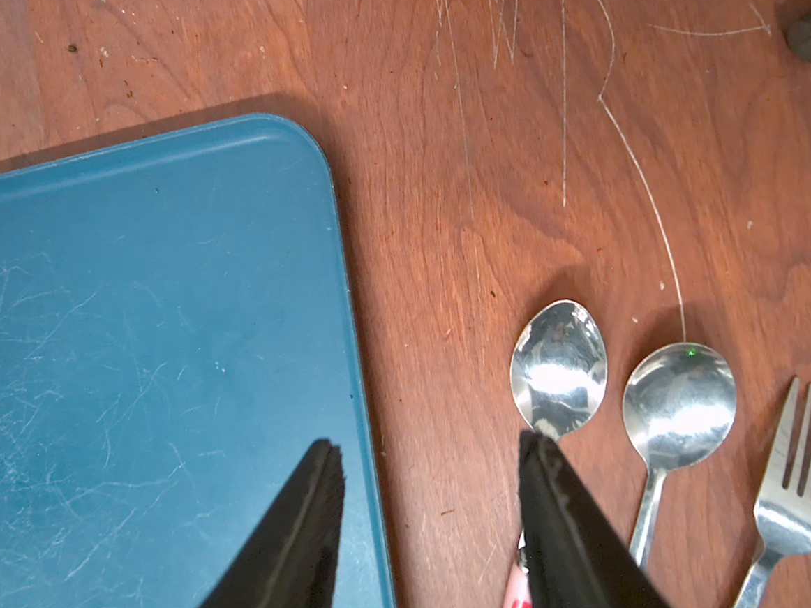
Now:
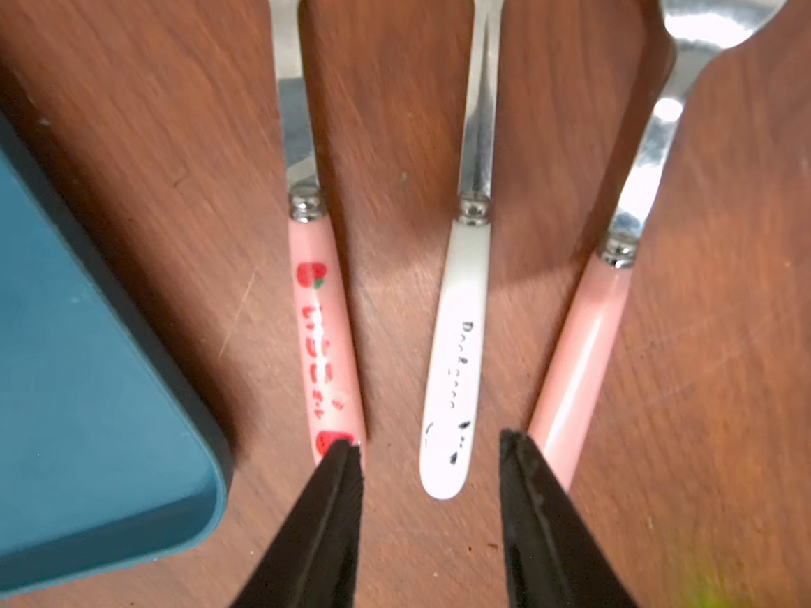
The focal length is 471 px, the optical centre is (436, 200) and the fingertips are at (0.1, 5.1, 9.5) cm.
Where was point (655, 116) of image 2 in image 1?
[751, 573]
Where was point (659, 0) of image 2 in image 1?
[754, 507]
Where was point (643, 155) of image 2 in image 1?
[744, 597]
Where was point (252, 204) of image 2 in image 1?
[486, 542]
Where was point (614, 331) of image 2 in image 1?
out of view
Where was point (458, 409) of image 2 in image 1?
out of view
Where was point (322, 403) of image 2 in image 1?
out of view
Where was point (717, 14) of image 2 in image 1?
[789, 521]
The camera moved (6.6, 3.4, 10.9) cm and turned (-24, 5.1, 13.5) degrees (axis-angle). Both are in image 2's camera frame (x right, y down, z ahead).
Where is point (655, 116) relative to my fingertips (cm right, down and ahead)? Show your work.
In image 1: (751, 573)
Lens distortion: small, but non-square pixels can throw off triangulation
Estimated depth ≈ 9.7 cm
Right of the camera = (x - centre x) · depth / focal length = (655 - 436) · 9.7 / 471 = 4.5 cm
Down from the camera = (y - centre y) · depth / focal length = (116 - 200) · 9.7 / 471 = -1.7 cm
Offset = (right, down, depth) - fingertips = (4.5, -1.7, 9.7) - (0.1, 5.1, 9.5) = (4.4, -6.8, 0.2) cm
Would closing now pinch that exact spot? no
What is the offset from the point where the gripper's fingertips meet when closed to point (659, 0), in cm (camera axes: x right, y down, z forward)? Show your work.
In image 1: (754, 507)
Lens distortion: small, but non-square pixels can throw off triangulation
Estimated depth ≈ 8.6 cm
Right of the camera ≈ 4.1 cm
Down from the camera ≈ -3.4 cm
Offset = (right, down, depth) - fingertips = (4.1, -3.4, 8.6) - (0.1, 5.1, 9.5) = (4.0, -8.5, -0.9) cm
Would closing now pinch that exact spot? no
